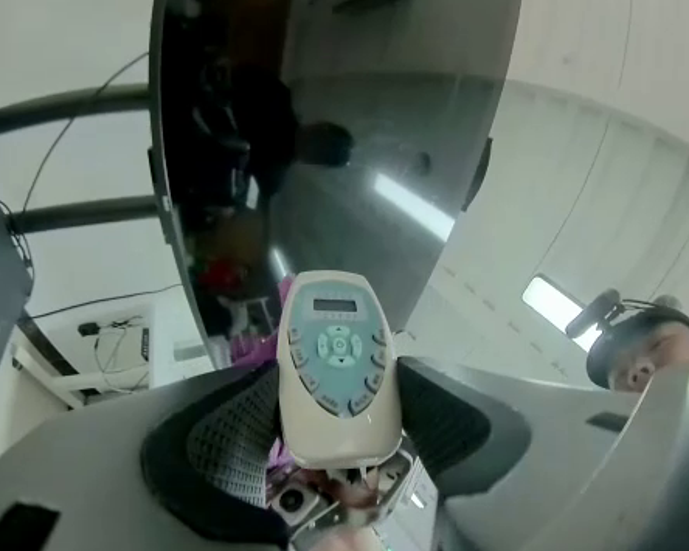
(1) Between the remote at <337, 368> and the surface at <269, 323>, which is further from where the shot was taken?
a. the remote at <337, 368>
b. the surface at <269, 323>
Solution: b
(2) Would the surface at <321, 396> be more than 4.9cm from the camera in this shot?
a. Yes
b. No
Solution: a
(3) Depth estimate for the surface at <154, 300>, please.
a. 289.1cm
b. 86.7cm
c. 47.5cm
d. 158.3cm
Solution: b
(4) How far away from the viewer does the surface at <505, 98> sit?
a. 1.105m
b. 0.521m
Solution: a
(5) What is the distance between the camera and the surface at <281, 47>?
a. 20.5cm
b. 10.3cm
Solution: a
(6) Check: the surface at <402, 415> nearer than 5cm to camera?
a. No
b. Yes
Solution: a
